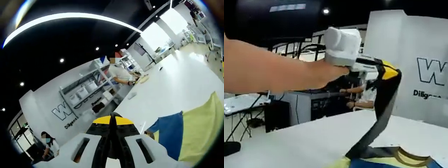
Q: Which of the spot at x=346, y=52 and the spot at x=419, y=47 is at the greater distance from the camera?
A: The spot at x=419, y=47.
Q: What's the range from the camera to the spot at x=279, y=76 (centimetres)?
A: 26.6 cm.
Q: Less than 600 cm between the lens and the spot at x=407, y=15?
A: Yes.
